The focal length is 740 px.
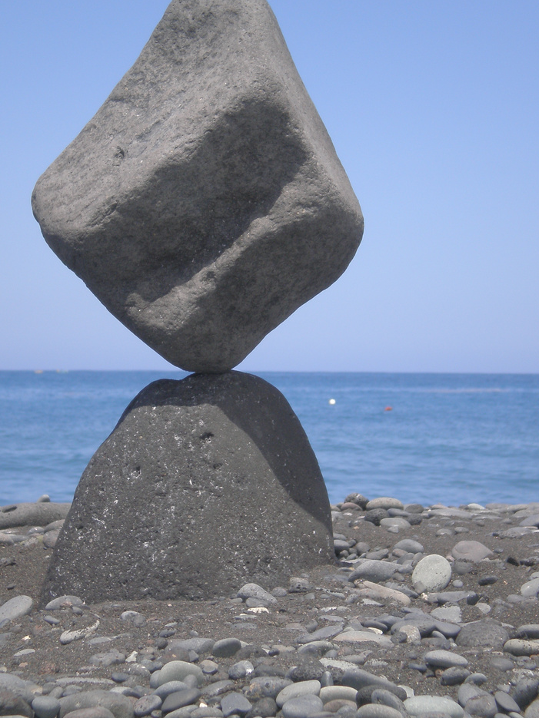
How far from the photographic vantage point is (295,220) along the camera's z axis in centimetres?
412

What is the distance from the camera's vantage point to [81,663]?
3097 millimetres

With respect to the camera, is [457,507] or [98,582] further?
[457,507]

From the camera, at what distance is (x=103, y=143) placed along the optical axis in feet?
14.5

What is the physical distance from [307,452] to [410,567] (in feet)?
3.08

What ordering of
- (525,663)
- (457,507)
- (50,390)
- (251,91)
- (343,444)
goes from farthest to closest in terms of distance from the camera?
(50,390) → (343,444) → (457,507) → (251,91) → (525,663)

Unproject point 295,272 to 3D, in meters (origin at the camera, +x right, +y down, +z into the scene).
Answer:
(0.15, -0.51, 4.39)

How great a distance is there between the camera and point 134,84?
4.51m

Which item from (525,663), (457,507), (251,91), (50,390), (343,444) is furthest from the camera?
(50,390)

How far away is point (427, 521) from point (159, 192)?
395 cm

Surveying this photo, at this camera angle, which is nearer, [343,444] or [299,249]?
[299,249]

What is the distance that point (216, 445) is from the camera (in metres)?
4.23

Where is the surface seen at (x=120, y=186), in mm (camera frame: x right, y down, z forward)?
(-827, -959, 4104)

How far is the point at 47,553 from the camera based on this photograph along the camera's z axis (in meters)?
5.25

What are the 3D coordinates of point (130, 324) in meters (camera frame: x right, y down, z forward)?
(-0.84, -0.21, 4.48)

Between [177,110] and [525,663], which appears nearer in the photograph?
[525,663]

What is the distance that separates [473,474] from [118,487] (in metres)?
10.6

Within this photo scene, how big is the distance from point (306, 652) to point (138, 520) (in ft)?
4.64

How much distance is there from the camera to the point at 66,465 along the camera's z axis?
14.6 metres

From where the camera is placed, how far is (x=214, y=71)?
4.14 metres

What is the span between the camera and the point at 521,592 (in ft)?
13.4

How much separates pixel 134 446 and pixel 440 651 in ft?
6.70

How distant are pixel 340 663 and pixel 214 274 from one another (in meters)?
2.21
